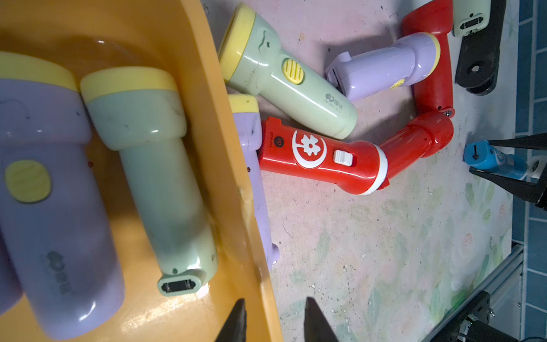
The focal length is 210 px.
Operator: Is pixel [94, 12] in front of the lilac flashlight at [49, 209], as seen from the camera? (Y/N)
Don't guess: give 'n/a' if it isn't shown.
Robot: N
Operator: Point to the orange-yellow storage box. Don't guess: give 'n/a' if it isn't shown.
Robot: [146, 17]
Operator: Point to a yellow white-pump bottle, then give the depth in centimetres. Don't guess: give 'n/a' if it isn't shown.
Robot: n/a
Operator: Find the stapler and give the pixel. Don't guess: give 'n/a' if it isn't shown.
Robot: n/a
